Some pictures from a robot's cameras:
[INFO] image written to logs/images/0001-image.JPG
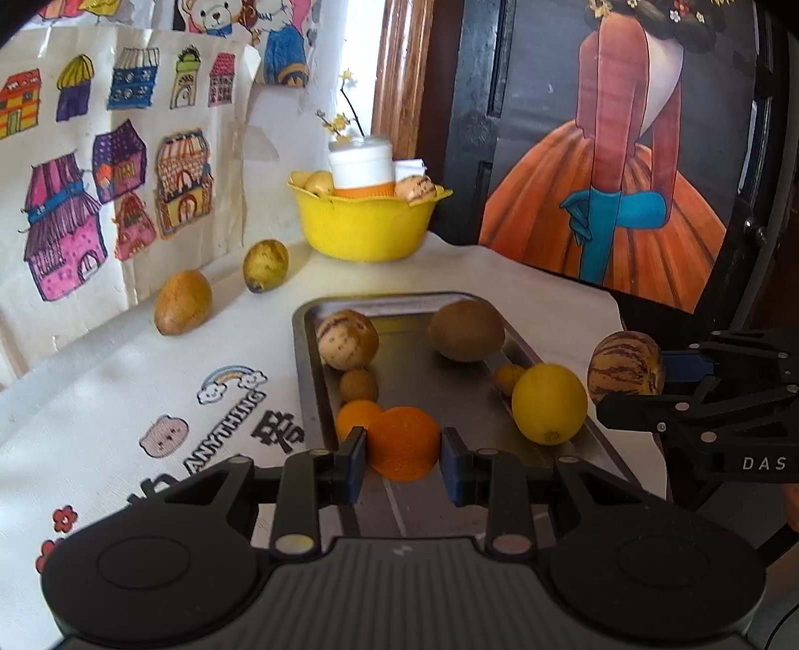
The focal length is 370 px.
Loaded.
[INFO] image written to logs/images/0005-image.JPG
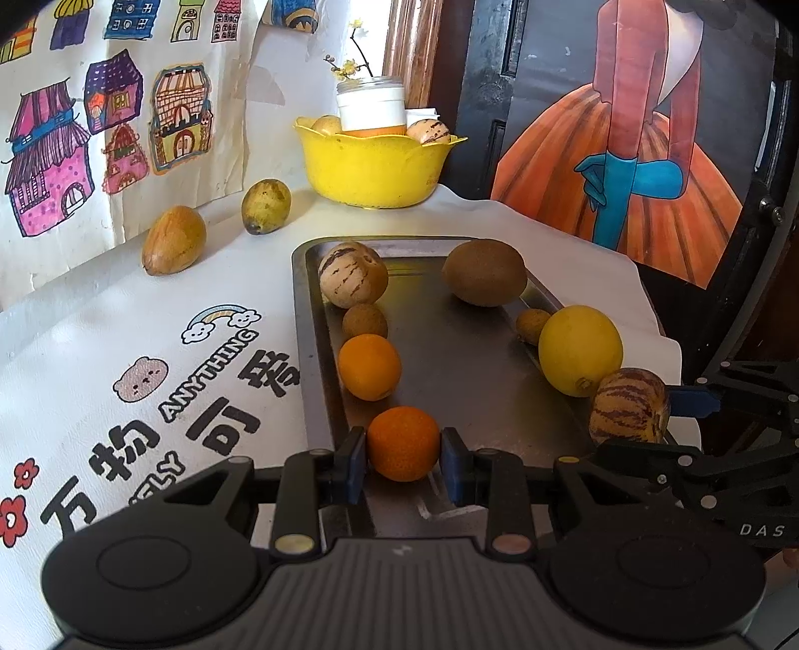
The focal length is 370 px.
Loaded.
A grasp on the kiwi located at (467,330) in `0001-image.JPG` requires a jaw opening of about 6.7 centimetres.
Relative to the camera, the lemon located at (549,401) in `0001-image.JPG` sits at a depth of 22.8 centimetres.
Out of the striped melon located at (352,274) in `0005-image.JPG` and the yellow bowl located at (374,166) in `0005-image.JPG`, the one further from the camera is the yellow bowl.
